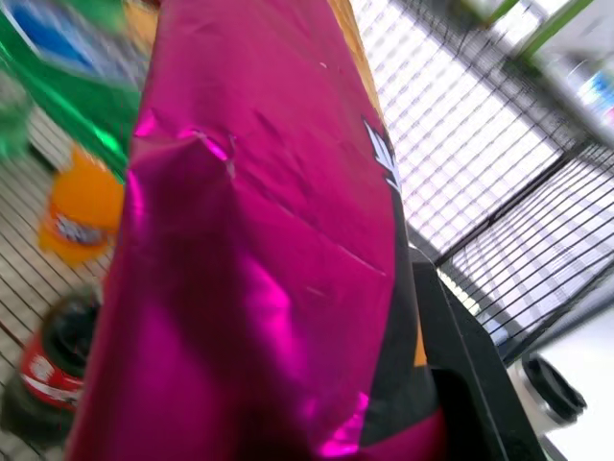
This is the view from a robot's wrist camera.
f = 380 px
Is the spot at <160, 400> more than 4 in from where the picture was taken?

no

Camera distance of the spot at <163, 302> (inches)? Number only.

1.9

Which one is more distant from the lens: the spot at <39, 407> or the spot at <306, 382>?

spot at <39, 407>

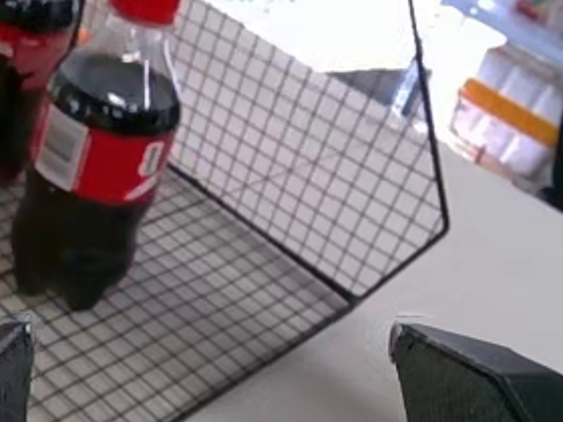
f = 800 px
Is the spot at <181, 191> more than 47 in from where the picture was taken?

no

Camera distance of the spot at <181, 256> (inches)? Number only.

17.1

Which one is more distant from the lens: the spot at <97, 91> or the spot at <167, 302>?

spot at <167, 302>

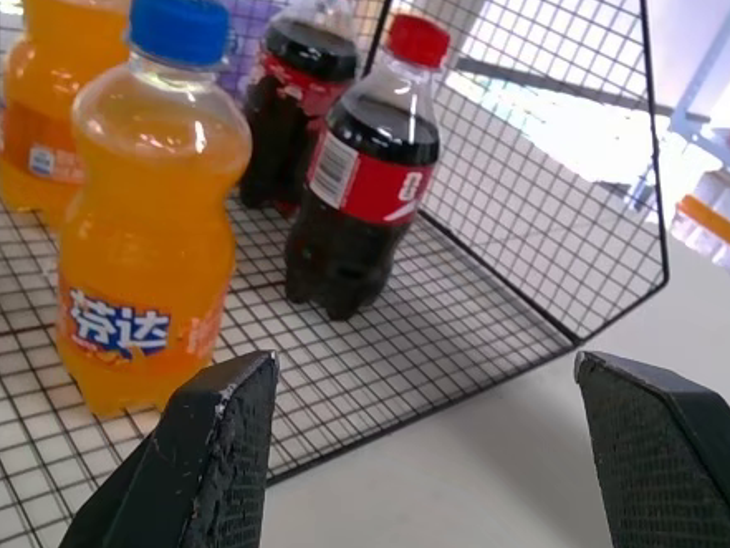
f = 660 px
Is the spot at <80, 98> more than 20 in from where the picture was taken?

no

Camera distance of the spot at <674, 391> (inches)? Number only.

3.0

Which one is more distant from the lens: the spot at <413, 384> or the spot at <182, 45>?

spot at <413, 384>

